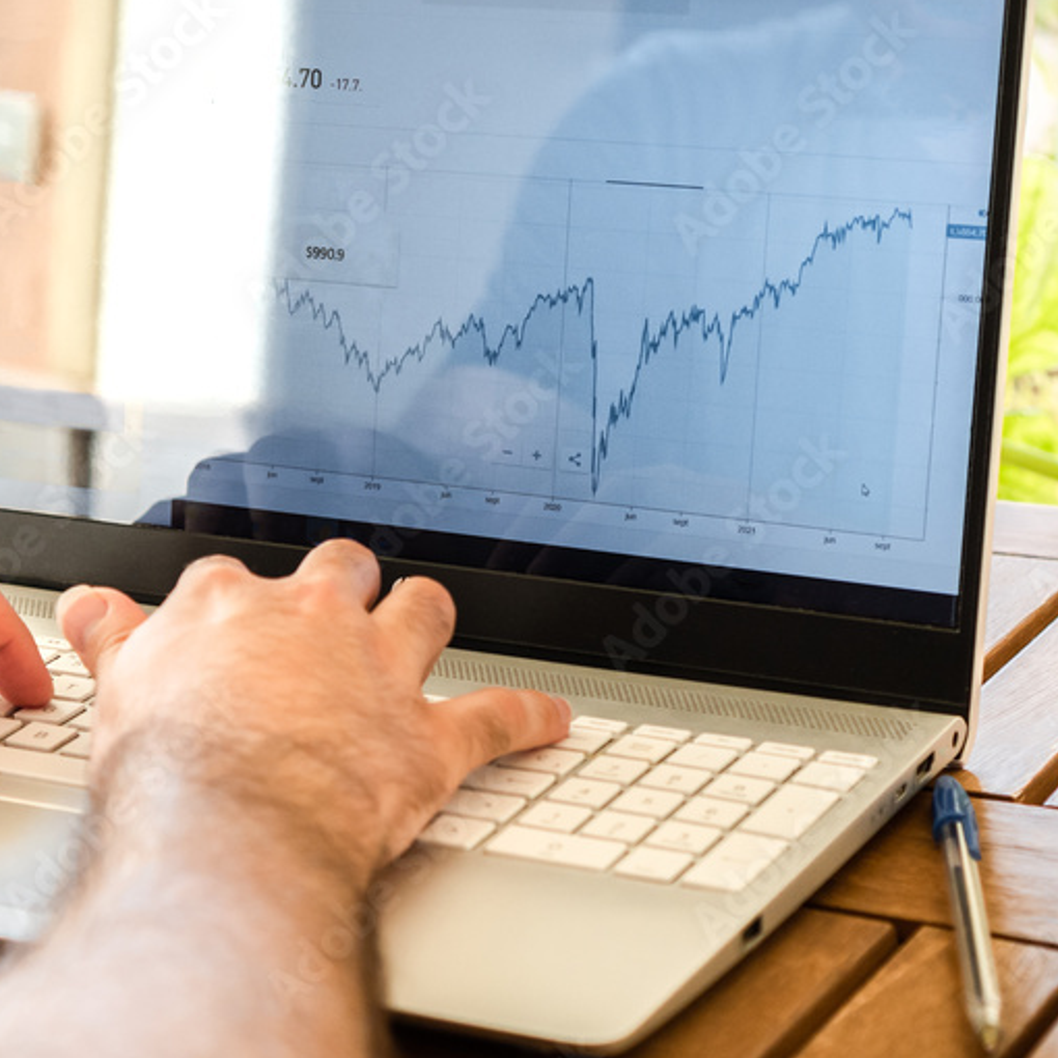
What distance is the pen @ [967, 907] from the camera at, in cm? Roughly is fine. Answer in a sentence. Answer: The distance from the camera to the pen @ [967, 907] comes out to 66 centimetres.
Checking: how far is the point at [583, 75] from my camera right now, in cm? Roughly is fine. Answer in a sentence. Answer: As far as I can tell, the point at [583, 75] is 77 centimetres from the camera.
Please report the distance between the lens and the point at [13, 359]. Give it in cm. Roughly is fine. Answer in a sentence. Answer: The scene depth at the point at [13, 359] is 86 centimetres.
From the camera, how far is the laptop keyboard @ [503, 799], in cm? Roughly is fine. Answer in a sentence. Answer: The laptop keyboard @ [503, 799] sits 70 centimetres from the camera.
I'm wondering how far the pen @ [967, 907] is from the point at [619, 370]. Give it in cm. Roughly is fine. Answer in a sentence. Answer: A straight line from the point at [619, 370] to the pen @ [967, 907] would be 20 centimetres long.
For this image, determine the depth of the point at [557, 177]. Give it in cm. Roughly is fine. Answer in a sentence. Answer: The estimated depth of the point at [557, 177] from the camera is 78 centimetres.
